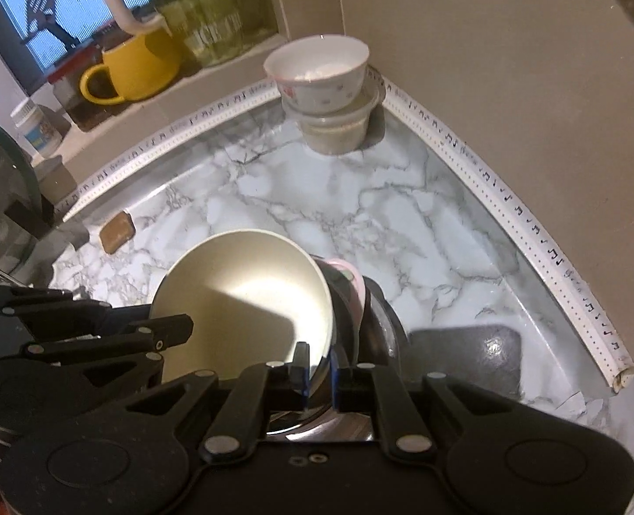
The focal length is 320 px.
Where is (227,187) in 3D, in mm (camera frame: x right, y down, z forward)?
(-115, -91, 402)

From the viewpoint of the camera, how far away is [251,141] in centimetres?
43.5

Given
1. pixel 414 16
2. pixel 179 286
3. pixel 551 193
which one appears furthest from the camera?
pixel 414 16

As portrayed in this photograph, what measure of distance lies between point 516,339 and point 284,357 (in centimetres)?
22.4

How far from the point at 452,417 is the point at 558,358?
27.7 cm

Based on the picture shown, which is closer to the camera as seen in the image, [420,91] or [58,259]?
[420,91]

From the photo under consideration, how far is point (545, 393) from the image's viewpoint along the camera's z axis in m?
0.233

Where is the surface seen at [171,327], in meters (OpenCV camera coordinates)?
(-0.082, 0.038, 0.168)

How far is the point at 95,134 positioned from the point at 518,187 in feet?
1.573

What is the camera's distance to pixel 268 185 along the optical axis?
1.289ft

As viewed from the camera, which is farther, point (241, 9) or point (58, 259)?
point (58, 259)

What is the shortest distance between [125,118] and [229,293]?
29.8cm

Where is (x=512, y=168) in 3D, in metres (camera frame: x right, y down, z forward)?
(0.170, -0.080, 0.242)

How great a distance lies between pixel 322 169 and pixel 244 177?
0.101m

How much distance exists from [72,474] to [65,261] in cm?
50.2

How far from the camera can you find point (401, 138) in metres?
0.367

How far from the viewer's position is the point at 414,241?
0.329 metres

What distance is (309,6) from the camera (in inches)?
12.51

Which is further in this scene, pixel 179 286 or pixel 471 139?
pixel 471 139

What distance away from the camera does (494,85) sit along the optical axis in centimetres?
20.9

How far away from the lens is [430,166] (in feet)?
1.117

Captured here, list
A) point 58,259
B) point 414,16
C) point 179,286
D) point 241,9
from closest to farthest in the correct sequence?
point 179,286, point 414,16, point 241,9, point 58,259

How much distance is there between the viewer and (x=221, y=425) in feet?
0.199
